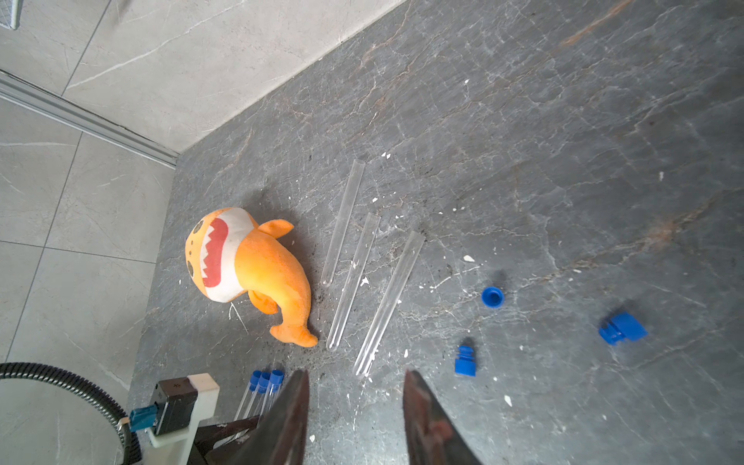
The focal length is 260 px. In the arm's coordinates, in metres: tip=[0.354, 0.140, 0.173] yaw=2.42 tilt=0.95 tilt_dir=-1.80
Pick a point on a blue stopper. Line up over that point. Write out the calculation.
Blue stopper: at (466, 359)
Spot straight below the gripper: (459, 353)
Error right in the picture ≈ 0.005 m
Error up in the picture ≈ -0.004 m
Picture right, in the arm's axes = (cos(yaw), sin(yaw)) = (cos(2.42), sin(2.42)) = (-0.751, 0.661)
Picture up, in the arm's axes = (-sin(yaw), cos(yaw)) = (-0.661, -0.751)
Move = error right · picture right + error up · picture up = 0.005 · (-0.751, 0.661) + (-0.004) · (-0.661, -0.751) = (-0.001, 0.006) m
New position = tip + move = (0.354, 0.140) + (-0.001, 0.006) = (0.353, 0.146) m
Distance to move = √((-0.001)² + 0.006²) = 0.006 m
Lined up before the move (within 0.02 m)? 0.006 < 0.02, so yes
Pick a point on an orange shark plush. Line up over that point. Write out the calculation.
Orange shark plush: at (238, 260)
Spot straight below the gripper: (459, 353)
Error right in the picture ≈ -0.229 m
Error up in the picture ≈ 0.088 m
Picture right, in the arm's axes = (cos(yaw), sin(yaw)) = (cos(2.42), sin(2.42)) = (-0.751, 0.661)
Picture up, in the arm's axes = (-sin(yaw), cos(yaw)) = (-0.661, -0.751)
Move = error right · picture right + error up · picture up = -0.229 · (-0.751, 0.661) + 0.088 · (-0.661, -0.751) = (0.114, -0.217) m
New position = tip + move = (0.354, 0.140) + (0.114, -0.217) = (0.468, -0.077) m
Distance to move = √(0.114² + (-0.217)²) = 0.245 m
Lined up before the move (within 0.02 m)? 0.245 ≥ 0.02, so no
